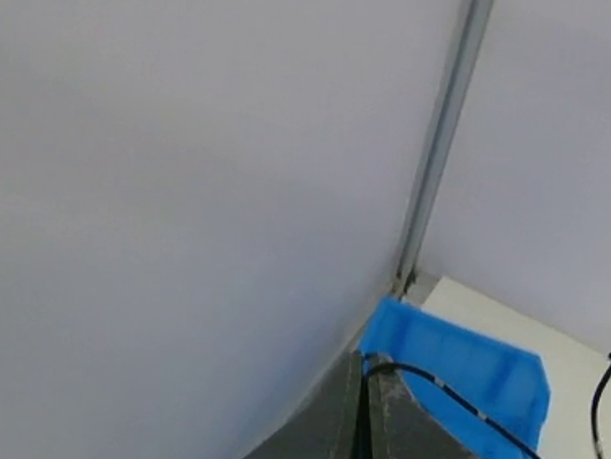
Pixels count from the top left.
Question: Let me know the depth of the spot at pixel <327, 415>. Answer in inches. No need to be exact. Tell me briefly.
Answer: 4 inches.

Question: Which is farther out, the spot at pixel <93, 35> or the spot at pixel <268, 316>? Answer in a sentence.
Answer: The spot at pixel <268, 316> is the more distant one.

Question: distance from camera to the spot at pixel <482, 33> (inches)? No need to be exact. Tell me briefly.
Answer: About 30 inches.

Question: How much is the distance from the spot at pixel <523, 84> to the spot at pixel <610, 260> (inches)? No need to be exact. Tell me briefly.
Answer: Somewhere around 11 inches.

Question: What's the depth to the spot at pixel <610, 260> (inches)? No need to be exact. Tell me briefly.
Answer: About 33 inches.

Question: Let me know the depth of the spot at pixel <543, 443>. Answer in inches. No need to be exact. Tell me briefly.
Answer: Looks like 30 inches.

